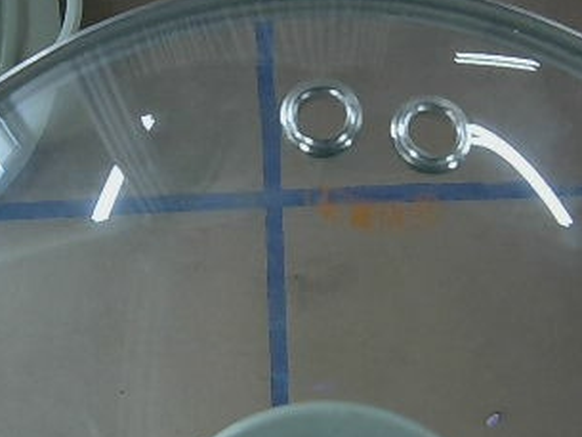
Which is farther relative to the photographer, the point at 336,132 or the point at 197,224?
the point at 197,224

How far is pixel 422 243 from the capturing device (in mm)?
483

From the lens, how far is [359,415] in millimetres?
166

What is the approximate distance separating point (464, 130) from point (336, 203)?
0.253m

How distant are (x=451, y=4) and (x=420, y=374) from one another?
0.320 m

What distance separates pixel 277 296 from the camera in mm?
489

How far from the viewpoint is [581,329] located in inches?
19.05

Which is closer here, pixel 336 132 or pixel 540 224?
pixel 336 132

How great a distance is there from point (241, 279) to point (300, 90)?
0.269 metres

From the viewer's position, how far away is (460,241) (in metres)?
0.482

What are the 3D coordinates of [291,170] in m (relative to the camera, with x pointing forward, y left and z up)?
(0.485, 0.000, 0.026)

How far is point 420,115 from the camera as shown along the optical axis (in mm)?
230

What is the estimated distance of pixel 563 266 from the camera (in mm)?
484

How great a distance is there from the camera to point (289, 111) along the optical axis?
0.235 m

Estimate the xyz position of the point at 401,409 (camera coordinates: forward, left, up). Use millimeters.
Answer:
(493, -61, -106)

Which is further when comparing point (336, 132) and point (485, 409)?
point (485, 409)

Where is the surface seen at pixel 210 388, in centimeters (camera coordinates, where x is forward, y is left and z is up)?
(49.2, 4.5, -9.5)

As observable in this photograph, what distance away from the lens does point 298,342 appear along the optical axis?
0.490 m

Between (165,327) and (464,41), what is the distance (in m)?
0.315

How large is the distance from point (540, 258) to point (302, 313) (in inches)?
5.23
